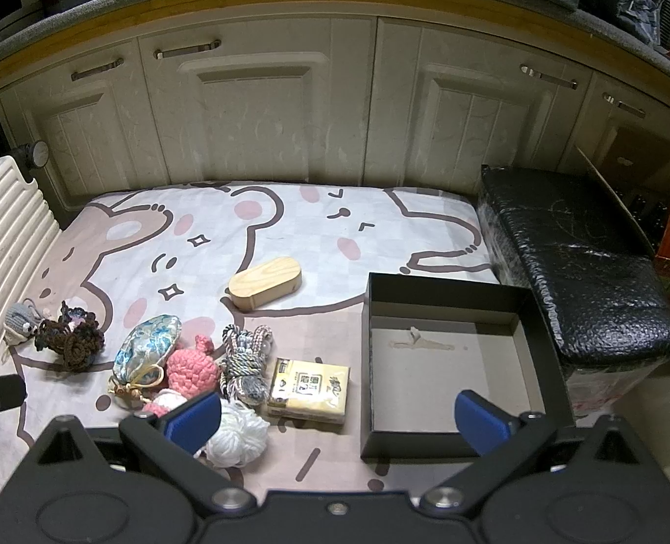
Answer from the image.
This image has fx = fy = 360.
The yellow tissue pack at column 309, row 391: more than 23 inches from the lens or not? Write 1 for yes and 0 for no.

0

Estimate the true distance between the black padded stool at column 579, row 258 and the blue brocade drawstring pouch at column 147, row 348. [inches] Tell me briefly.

Best guess: 20.1 inches.

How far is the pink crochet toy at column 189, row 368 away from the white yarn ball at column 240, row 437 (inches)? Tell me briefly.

approx 3.3 inches

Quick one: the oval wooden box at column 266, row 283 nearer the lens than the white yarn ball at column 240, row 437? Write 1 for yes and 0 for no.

0

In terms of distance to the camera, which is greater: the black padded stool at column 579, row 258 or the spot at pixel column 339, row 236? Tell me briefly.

The spot at pixel column 339, row 236.

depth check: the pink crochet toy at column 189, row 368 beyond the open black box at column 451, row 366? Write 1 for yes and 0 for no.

0

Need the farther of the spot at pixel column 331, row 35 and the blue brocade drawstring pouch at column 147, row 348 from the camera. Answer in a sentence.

The spot at pixel column 331, row 35 is further away.

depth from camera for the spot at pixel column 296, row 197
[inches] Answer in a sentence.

The depth is 23.1 inches.

